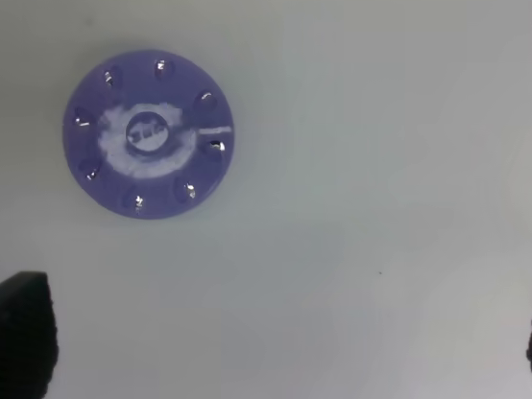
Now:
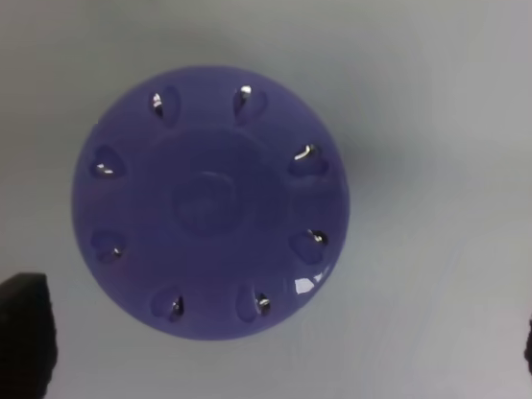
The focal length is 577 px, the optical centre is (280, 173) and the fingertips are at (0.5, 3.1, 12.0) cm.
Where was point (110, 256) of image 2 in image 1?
[91, 175]
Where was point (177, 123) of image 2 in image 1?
[122, 88]
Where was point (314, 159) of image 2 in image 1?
[208, 99]
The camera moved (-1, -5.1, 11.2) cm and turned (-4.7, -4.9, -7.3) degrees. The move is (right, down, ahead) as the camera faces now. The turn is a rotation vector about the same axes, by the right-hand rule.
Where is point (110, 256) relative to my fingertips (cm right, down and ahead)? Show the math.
Match in image 1: (91, 175)
Lens distortion: small
Corrected for the turn = (91, 175) rotated by (4.7, 4.9, 7.3) degrees = (148, 108)
Shift in y = 108 - 256 = -148 px
Pixels from centre = 108 - 173 = -65 px
Depth = (focal length * move down - pixels from centre * move ahead) / shift = (577 * (-5.1) - (-65) * 11.2) / (-148) = (-2942.7 - (-728)) / (-148) = -2214.7 / (-148) = 15.0 cm
Right of the camera = (x - centre x) * depth / focal length = (110 - 280) * 15.0 / 577 = -4.4 cm
Down from the camera = (y - centre y) * depth / focal length = (256 - 173) * 15.0 / 577 = 2.2 cm
Offset = (right, down, depth) - fingertips = (-4.4, 2.2, 15.0) - (0.5, 3.1, 12.0) = (-4.9, -0.9, 3.0) cm
Would closing now pinch that exact spot? no
